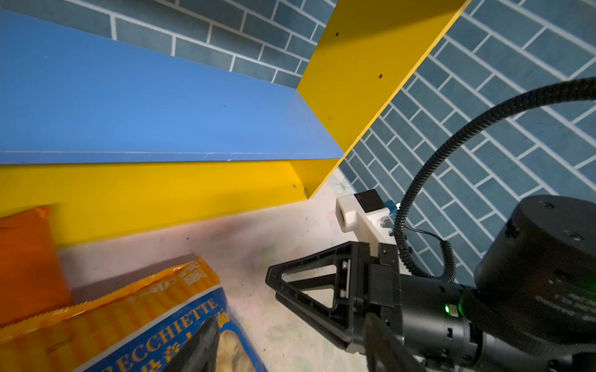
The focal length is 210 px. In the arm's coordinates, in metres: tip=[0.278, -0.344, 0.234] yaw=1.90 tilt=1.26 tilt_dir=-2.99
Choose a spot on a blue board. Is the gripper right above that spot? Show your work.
Blue board: pixel (100, 99)
Going straight down, the gripper lands at: (231, 356)
Offset right in the image ≈ -0.174 m
Offset up in the image ≈ 0.196 m
Image right, in the arm's axes = (cos(yaw), sin(yaw)) = (cos(1.90), sin(1.90)) = (-0.323, 0.946)
Image up, in the arm's axes = (-sin(yaw), cos(yaw)) = (-0.946, -0.323)
Move = offset right · image right + offset up · image up = -0.174 · (-0.323, 0.946) + 0.196 · (-0.946, -0.323) = (-0.129, -0.228) m
Goal = tip + move = (0.278, -0.344) + (-0.129, -0.228) = (0.149, -0.572) m
Distance to move = √((-0.129)² + (-0.228)²) = 0.262 m
Lined up (within 0.02 m)? 0.262 ≥ 0.02, so no
